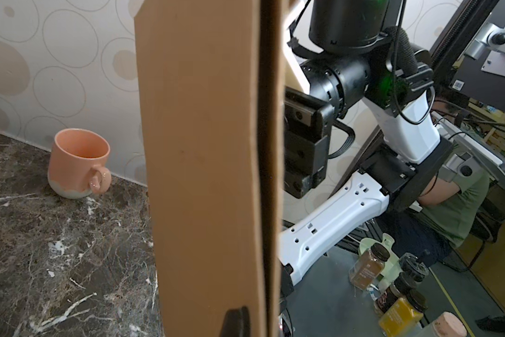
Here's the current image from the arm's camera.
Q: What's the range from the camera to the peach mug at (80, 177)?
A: 545 mm.
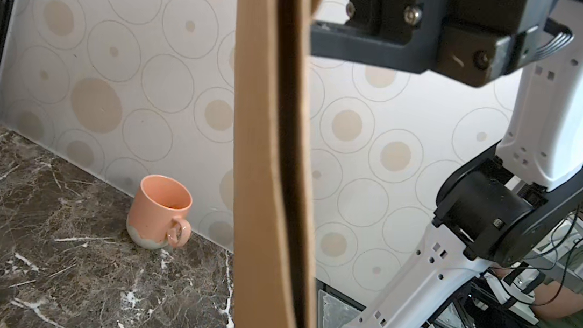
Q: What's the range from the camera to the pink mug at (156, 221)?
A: 591 mm.
